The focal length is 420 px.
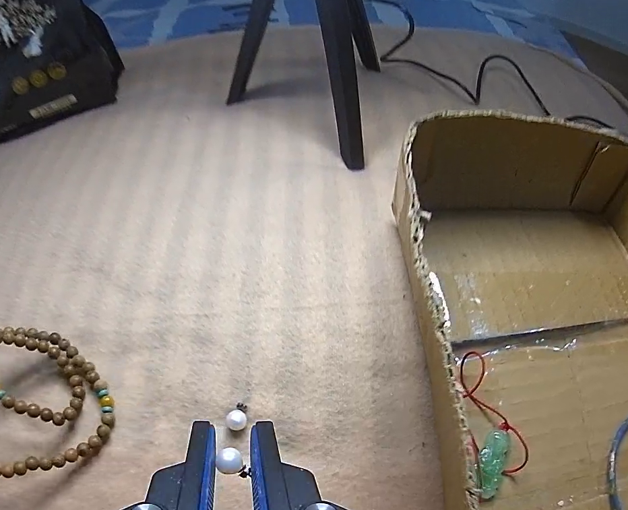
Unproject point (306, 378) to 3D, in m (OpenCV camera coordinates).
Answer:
(-0.003, 0.054, 0.178)

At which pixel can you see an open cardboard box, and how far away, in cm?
(436, 310), 12.6 cm

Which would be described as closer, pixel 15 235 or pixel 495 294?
pixel 495 294

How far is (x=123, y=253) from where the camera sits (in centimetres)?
22.2

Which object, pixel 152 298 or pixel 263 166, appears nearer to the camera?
pixel 152 298

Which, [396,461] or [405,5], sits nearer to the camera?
[396,461]

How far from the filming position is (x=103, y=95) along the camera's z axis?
0.321 m

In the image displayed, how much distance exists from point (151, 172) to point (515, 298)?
9.23 inches

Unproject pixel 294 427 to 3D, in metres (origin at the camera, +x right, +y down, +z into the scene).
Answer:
(-0.007, 0.072, 0.164)

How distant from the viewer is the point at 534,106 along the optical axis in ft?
1.028

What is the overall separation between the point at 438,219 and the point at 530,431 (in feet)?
0.385

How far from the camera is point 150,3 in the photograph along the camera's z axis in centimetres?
53.3

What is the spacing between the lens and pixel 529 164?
0.205m

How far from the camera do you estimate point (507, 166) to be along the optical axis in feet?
0.674

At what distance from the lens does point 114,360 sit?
0.599 feet

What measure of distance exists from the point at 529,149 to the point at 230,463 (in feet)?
0.676

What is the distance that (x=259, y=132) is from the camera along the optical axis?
0.934 feet

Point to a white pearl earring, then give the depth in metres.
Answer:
(230, 460), 0.103 metres

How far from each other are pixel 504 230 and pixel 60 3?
365 mm

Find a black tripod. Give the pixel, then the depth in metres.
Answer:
[335, 48], 0.230 metres
